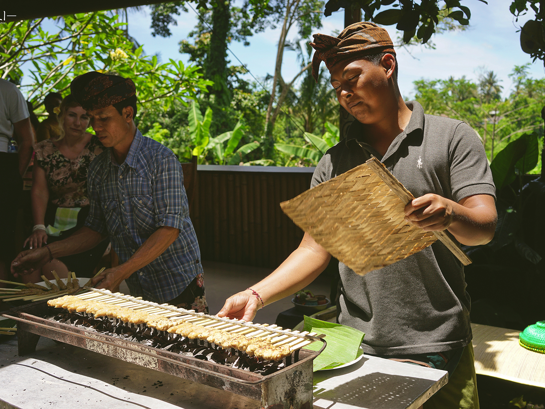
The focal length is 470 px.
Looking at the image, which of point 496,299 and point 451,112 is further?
point 451,112

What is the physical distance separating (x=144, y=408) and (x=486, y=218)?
112 cm

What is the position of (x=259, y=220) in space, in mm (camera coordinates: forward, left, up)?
(7318, 197, -253)

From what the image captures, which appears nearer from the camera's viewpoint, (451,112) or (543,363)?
(543,363)

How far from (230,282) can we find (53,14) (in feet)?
12.8

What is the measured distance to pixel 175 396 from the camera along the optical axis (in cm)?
141

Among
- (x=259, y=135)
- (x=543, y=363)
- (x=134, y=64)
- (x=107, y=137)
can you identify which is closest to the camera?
(x=107, y=137)

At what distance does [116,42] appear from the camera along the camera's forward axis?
20.9ft

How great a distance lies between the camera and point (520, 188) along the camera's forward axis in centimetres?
423

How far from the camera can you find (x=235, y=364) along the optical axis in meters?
1.32

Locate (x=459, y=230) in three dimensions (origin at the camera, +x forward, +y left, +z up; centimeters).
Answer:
(129, -51, -7)

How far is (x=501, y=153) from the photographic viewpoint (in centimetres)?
401

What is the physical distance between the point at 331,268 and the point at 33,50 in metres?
5.15

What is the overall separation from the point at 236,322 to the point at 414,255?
64 centimetres

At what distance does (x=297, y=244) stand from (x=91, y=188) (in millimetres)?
4592

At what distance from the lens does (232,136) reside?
1097 cm

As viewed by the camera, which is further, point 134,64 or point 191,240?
point 134,64

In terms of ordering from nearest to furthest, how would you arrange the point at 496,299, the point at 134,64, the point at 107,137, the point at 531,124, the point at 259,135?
the point at 107,137 < the point at 496,299 < the point at 134,64 < the point at 259,135 < the point at 531,124

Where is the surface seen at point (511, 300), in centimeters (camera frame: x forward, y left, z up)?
(416, -209, -84)

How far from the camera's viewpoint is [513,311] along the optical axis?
3.86 m

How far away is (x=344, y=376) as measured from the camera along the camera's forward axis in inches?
58.5

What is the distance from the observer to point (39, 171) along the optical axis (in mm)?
3442

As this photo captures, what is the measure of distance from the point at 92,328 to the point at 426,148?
133 centimetres
